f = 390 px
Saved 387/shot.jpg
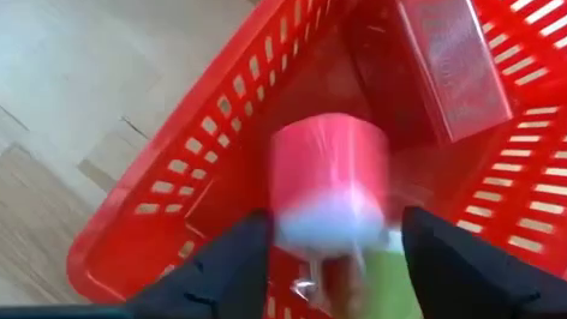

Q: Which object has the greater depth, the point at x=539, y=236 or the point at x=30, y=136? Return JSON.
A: {"result": "point at x=30, y=136"}
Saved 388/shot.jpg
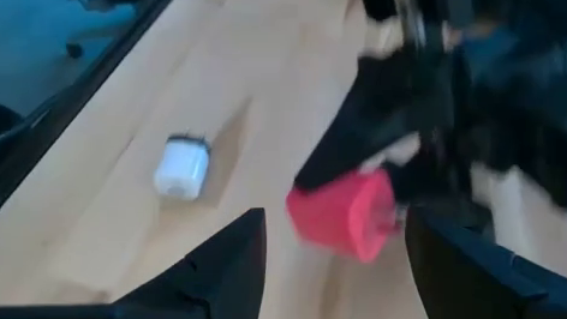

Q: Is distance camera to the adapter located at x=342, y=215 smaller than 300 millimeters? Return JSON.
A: {"result": true}
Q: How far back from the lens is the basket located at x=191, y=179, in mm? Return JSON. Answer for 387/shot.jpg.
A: {"result_mm": 126}
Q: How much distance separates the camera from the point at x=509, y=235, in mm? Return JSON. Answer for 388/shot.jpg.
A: {"result_mm": 281}
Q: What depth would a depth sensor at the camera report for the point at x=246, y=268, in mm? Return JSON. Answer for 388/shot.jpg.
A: {"result_mm": 82}
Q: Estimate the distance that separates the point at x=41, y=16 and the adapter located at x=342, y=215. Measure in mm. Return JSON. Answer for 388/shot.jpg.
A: {"result_mm": 1963}
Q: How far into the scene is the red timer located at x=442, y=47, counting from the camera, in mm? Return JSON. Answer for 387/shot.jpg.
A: {"result_mm": 112}
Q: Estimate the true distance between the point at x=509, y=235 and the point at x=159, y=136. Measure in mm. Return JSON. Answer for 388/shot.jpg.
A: {"result_mm": 279}
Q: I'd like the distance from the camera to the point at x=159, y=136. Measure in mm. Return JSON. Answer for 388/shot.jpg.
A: {"result_mm": 311}
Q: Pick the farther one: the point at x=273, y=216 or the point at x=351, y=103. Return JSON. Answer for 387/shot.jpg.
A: {"result": "point at x=351, y=103"}
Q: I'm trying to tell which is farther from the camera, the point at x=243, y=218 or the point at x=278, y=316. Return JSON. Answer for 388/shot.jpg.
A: {"result": "point at x=278, y=316"}
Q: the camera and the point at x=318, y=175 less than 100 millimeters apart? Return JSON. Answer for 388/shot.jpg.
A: {"result": false}
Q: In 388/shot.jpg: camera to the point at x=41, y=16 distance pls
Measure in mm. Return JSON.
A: {"result_mm": 1695}
